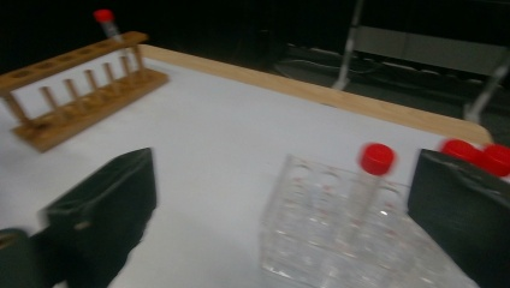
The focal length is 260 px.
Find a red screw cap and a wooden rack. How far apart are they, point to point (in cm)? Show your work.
Red screw cap: pixel (456, 148), depth ≈ 16.4 cm
Wooden rack: pixel (47, 130), depth ≈ 36.2 cm
Gap across the image ≈ 41.7 cm
Depth gap = 36.2 − 16.4 = 19.8 cm
Straight-line distance = √(gap across the image² + depth gap²) = √(41.7² + 19.8²) = 46.2 cm
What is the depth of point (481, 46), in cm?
130.5
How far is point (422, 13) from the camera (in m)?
1.589
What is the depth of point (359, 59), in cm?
203.1
